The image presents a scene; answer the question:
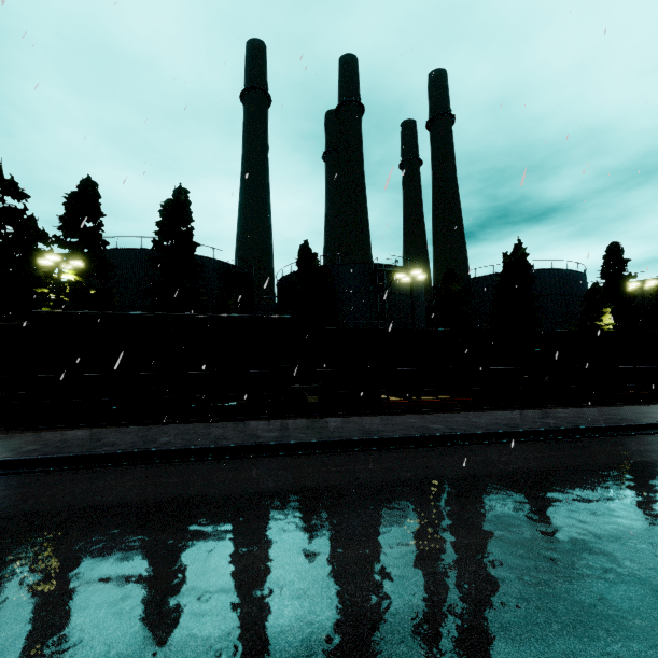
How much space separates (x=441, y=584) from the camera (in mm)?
3515

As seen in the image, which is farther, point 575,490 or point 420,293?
point 420,293

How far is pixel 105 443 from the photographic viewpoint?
10.2 meters

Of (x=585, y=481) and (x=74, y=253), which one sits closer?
(x=585, y=481)

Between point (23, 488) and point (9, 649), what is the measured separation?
5565mm

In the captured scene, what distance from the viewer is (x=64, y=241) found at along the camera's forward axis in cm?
2275

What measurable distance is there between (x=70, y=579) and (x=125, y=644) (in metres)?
1.44

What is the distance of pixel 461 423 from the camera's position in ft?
42.6

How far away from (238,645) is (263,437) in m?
8.01

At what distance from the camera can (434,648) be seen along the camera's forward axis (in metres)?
2.69

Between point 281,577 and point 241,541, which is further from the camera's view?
point 241,541

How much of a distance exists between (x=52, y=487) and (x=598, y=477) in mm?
11027

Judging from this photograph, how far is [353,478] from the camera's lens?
281 inches

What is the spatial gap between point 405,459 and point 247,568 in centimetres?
571

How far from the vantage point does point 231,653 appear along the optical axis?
8.68 ft

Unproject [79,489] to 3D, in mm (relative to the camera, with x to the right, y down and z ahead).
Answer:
(-4915, 3169, 6674)

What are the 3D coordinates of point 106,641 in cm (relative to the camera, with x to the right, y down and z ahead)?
(-182, 256, 277)

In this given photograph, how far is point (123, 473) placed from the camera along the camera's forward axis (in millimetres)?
7763

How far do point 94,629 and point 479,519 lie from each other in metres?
4.74

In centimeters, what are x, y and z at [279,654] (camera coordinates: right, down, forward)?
(-38, 251, 264)

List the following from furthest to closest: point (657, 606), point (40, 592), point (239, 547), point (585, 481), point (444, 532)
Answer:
point (585, 481) → point (444, 532) → point (239, 547) → point (40, 592) → point (657, 606)

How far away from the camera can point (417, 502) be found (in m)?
5.78

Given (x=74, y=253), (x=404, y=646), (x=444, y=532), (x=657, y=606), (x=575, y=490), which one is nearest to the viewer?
(x=404, y=646)
